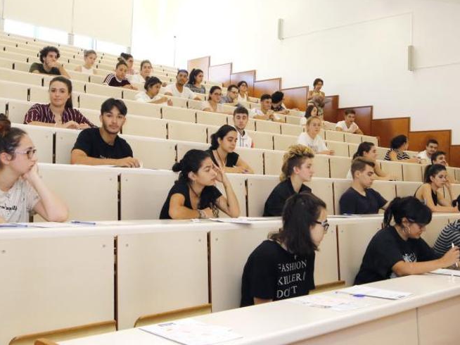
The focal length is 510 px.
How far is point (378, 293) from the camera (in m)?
1.427
